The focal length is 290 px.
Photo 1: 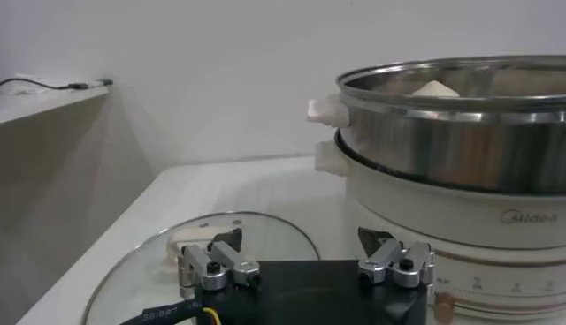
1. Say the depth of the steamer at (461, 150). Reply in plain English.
The steamer at (461, 150) is at a depth of 0.218 m.
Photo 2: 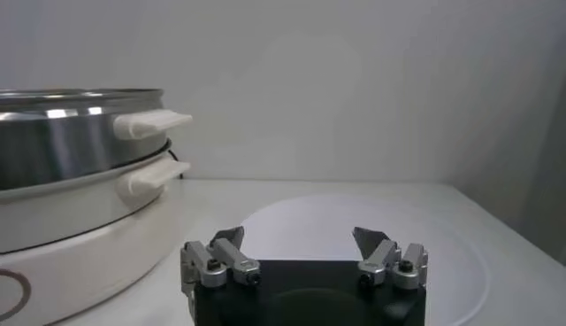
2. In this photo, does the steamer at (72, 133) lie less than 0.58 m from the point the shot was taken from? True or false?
True.
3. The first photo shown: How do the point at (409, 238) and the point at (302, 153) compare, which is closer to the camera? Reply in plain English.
Checking the point at (409, 238) against the point at (302, 153), the one with less depth is the point at (409, 238).
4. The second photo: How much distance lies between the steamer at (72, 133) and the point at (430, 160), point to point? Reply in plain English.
A string stretched from the steamer at (72, 133) to the point at (430, 160) would measure 0.642 m.
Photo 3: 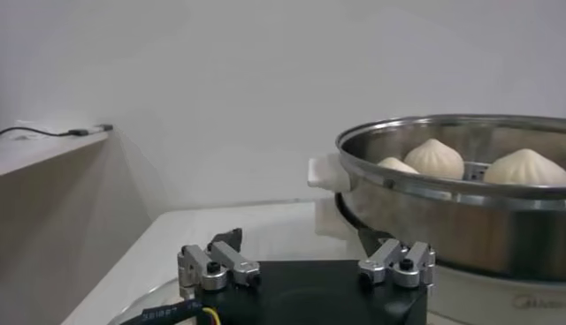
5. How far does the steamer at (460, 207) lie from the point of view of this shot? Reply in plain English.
The camera is separated from the steamer at (460, 207) by 0.206 m.
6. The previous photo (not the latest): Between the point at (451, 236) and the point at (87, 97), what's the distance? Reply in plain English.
The direct distance between the point at (451, 236) and the point at (87, 97) works out to 0.456 m.
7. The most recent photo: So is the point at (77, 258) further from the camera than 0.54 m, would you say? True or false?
True.
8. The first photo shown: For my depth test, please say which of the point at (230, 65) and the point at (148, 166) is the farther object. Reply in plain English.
Of the point at (230, 65) and the point at (148, 166), the more remote from the camera is the point at (148, 166).
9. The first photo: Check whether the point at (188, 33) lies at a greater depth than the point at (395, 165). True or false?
True.
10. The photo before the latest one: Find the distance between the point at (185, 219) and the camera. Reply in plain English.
From the lens, the point at (185, 219) is about 0.503 m away.
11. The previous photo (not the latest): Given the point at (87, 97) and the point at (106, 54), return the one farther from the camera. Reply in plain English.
Ranking the point at (87, 97) and the point at (106, 54) by depth, the farther comes out as the point at (106, 54).
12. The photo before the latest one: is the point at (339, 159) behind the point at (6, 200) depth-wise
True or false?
True.
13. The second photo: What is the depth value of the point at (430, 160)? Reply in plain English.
Seen from the camera, the point at (430, 160) lies at a depth of 0.643 m.
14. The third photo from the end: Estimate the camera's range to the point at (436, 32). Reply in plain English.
In camera coordinates, the point at (436, 32) has a depth of 0.601 m.
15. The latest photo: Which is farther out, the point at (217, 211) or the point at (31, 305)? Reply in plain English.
Comparing the point at (31, 305) and the point at (217, 211), the more distant object is the point at (31, 305).
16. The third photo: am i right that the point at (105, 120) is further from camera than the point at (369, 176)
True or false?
True.
